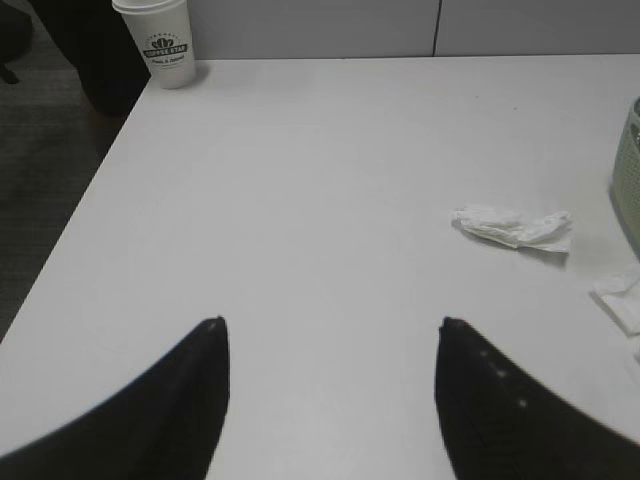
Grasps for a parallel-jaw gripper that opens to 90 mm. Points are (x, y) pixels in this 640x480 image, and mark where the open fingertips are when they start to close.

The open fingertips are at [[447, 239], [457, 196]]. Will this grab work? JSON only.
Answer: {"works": false, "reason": "slips"}

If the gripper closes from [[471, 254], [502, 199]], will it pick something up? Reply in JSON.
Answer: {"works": true}

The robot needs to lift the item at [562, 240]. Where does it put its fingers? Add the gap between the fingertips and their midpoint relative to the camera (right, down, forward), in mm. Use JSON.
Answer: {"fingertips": [[501, 201], [543, 269]], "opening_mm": 87, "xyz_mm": [183, 7, 456]}

